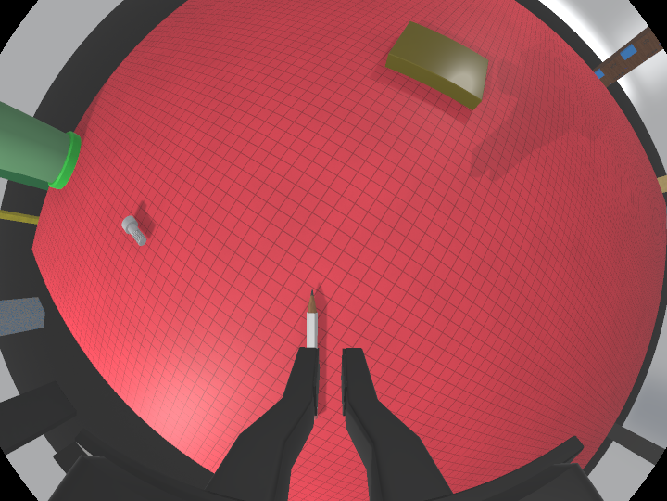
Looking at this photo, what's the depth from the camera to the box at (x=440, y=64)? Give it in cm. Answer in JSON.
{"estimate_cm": 16.9}
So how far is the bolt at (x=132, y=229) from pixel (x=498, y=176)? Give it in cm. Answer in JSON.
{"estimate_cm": 34.9}
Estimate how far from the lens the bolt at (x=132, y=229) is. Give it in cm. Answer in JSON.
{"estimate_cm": 16.9}
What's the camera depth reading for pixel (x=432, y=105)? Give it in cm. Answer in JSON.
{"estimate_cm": 18.8}
